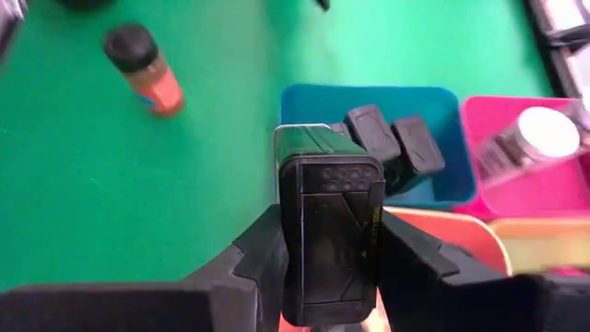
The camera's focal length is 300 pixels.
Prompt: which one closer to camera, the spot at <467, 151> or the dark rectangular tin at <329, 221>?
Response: the dark rectangular tin at <329, 221>

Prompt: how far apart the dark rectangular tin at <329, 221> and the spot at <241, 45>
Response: 38.8 centimetres

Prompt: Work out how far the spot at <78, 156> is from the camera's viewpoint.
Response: 34.8 centimetres

